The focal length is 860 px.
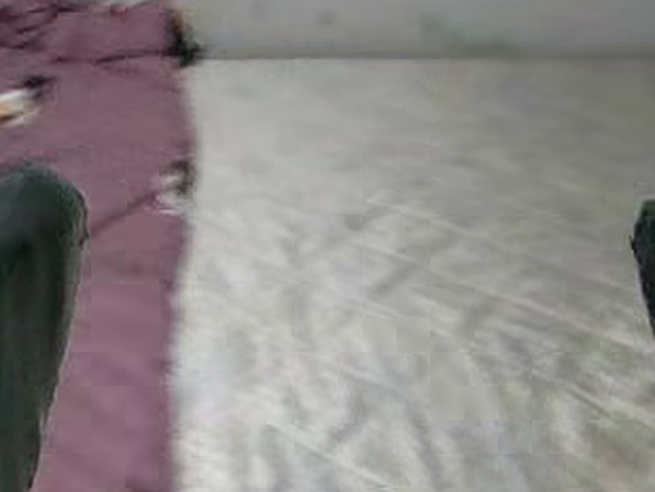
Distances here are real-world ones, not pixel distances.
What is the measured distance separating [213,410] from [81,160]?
1.307 ft

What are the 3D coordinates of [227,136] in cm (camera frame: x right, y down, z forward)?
(-12.8, -14.0, 108.6)

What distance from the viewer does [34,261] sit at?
8.1 cm

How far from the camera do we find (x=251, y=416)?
0.667 m

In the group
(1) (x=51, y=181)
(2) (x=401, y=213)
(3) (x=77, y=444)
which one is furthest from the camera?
(2) (x=401, y=213)

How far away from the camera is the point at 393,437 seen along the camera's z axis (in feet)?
2.159

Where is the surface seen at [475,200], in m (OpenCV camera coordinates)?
(0.168, -0.052, 0.977)

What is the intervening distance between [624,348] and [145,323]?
41.5cm

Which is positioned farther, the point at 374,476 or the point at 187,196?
the point at 187,196

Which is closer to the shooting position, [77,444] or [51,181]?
[51,181]

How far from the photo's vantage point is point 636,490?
2.076ft

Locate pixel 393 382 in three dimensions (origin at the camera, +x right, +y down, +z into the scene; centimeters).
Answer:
(5.3, 11.0, 71.0)

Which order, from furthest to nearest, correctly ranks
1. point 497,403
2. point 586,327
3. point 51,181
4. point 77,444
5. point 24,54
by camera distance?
point 24,54
point 586,327
point 497,403
point 77,444
point 51,181

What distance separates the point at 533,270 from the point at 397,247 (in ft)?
0.446

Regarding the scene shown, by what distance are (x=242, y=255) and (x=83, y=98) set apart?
1.230ft

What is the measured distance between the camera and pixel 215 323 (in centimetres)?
76.2

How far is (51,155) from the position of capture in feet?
3.105

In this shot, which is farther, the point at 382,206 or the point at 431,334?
the point at 382,206

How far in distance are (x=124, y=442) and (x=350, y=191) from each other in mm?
452

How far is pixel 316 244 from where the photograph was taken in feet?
2.881

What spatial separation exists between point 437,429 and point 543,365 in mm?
127

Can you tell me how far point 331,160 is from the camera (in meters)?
1.042

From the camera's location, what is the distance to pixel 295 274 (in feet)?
2.731
